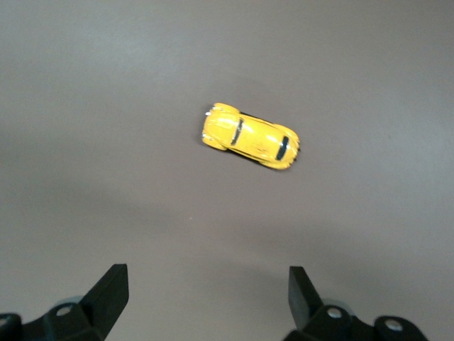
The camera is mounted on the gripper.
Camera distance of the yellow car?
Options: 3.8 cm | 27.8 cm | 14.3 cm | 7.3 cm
27.8 cm
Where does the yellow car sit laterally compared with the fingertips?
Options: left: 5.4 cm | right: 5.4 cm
right: 5.4 cm
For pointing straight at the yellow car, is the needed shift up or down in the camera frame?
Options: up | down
up
